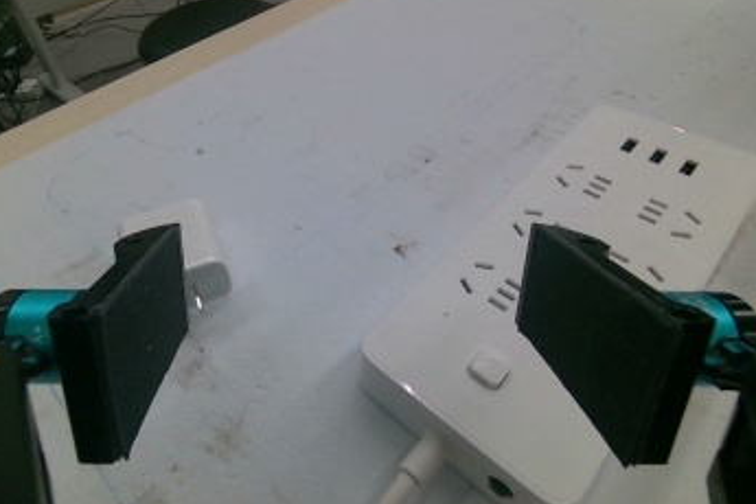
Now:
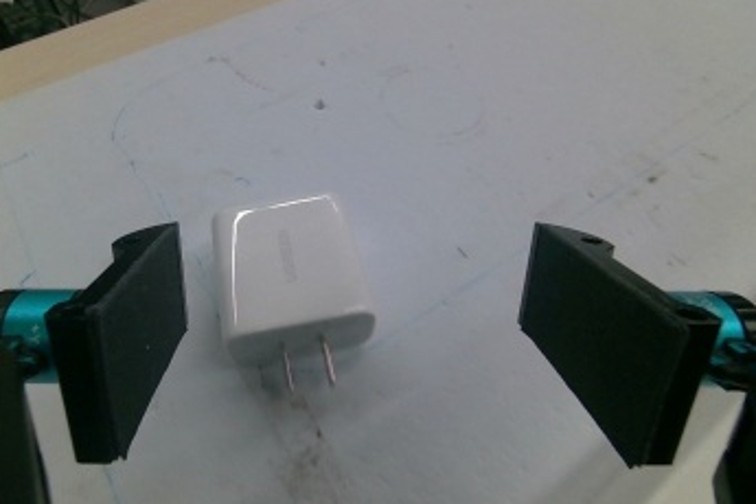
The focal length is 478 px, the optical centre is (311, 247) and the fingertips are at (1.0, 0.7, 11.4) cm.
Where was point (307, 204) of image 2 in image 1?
[178, 207]
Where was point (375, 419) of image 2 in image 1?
[240, 335]
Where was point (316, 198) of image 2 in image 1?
[186, 202]
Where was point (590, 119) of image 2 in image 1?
[387, 129]
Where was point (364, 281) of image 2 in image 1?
[219, 247]
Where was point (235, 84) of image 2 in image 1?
[137, 147]
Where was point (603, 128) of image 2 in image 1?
[396, 133]
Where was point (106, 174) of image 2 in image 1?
[45, 222]
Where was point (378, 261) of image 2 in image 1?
[240, 242]
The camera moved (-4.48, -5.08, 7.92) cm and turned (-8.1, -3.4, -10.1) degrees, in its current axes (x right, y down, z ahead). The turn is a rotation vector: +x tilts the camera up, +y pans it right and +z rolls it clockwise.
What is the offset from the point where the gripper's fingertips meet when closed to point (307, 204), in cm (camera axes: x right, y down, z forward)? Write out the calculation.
In image 1: (178, 207)
Lens distortion: small
Without the rotation = (178, 207) rotated by (8.1, 3.4, 10.1) degrees = (220, 118)
Disparity in x = 220 - 307 = -87 px
Pixels from centre = 220 - 311 = -91 px
Depth = (focal length * move right - pixels from centre * move ahead) / disparity = (478 * (-4.48) - (-91) * 7.92) / (-87) = (-2141.44 - (-720.72)) / (-87) = -1420.72 / (-87) = 16.3 cm
Right of the camera = (x - centre x) * depth / focal length = (307 - 311) * 16.3 / 478 = -0.1 cm
Down from the camera = (y - centre y) * depth / focal length = (204 - 247) * 16.3 / 478 = -1.5 cm
Offset = (right, down, depth) - fingertips = (-0.1, -1.5, 16.3) - (1.0, 0.7, 11.4) = (-1.1, -2.2, 4.9) cm
Would the fingertips close on that exact spot? no
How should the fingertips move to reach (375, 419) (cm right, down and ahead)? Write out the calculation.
In image 1: (240, 335)
Lens distortion: small
Without the rotation = (240, 335) rotated by (8.1, 3.4, 10.1) degrees = (261, 255)
Disparity in y = 255 - 419 = -164 px
Pixels from centre = 255 - 247 = 8 px
Depth = (focal length * move down - pixels from centre * move ahead) / disparity = (478 * (-5.08) - 8 * 7.92) / (-164) = (-2428.24 - 63.36) / (-164) = -2491.6 / (-164) = 15.2 cm
Right of the camera = (x - centre x) * depth / focal length = (375 - 311) * 15.2 / 478 = 2.0 cm
Down from the camera = (y - centre y) * depth / focal length = (419 - 247) * 15.2 / 478 = 5.5 cm
Offset = (right, down, depth) - fingertips = (2.0, 5.5, 15.2) - (1.0, 0.7, 11.4) = (1.0, 4.8, 3.8) cm
Would the fingertips close on that exact spot? no
